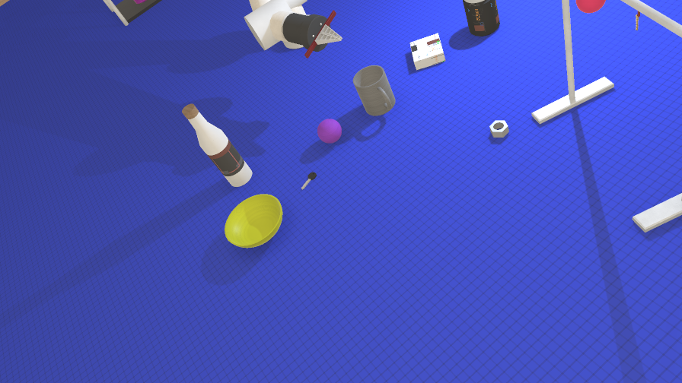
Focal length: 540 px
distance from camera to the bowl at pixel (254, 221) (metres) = 1.2
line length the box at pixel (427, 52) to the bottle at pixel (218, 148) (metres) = 0.5
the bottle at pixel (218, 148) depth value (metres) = 1.2
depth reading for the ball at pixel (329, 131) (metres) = 1.2
